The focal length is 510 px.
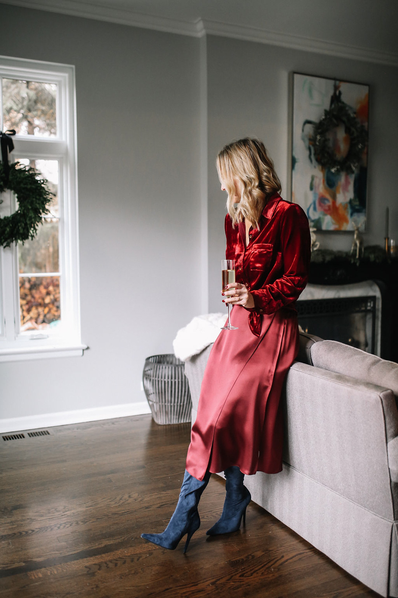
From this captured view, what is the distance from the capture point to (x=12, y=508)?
7.84ft

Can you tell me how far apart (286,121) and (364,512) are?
10.6 ft

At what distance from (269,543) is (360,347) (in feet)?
9.47

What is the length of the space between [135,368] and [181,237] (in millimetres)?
1053

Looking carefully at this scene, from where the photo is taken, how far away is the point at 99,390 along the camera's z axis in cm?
373

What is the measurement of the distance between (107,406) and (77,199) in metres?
1.51

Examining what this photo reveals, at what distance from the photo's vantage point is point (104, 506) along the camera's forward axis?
7.91 ft

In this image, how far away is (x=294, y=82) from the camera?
162 inches

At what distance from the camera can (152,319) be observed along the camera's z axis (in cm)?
386

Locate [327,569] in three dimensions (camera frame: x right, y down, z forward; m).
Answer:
(0.48, 1.02, 1.92)

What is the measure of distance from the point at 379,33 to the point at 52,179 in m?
2.84

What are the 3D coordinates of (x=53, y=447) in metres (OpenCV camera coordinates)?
(-0.90, 0.92, 3.16)

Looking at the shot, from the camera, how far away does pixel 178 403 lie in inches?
140

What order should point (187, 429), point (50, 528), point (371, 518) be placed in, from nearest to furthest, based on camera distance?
point (371, 518) < point (50, 528) < point (187, 429)

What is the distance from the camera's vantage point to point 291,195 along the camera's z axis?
4.20m

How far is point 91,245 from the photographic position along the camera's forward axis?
3635 mm

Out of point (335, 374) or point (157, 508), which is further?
point (157, 508)

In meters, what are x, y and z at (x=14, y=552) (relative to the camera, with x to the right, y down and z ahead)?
(-0.73, 1.01, 2.03)

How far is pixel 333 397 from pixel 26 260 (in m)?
2.54

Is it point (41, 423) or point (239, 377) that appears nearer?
point (239, 377)

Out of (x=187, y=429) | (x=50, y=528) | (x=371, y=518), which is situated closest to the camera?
(x=371, y=518)

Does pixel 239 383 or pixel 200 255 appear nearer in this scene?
pixel 239 383

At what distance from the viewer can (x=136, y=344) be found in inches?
151
